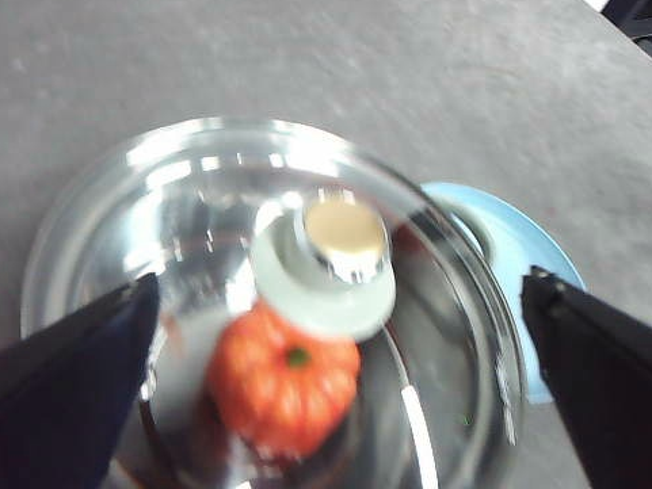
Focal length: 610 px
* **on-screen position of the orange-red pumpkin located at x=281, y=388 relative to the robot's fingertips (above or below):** below
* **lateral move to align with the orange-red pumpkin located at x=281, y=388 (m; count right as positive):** -0.031
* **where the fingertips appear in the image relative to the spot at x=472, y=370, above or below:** above
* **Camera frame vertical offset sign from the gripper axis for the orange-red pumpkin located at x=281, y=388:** down
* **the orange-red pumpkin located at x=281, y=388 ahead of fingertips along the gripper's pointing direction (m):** 0.131
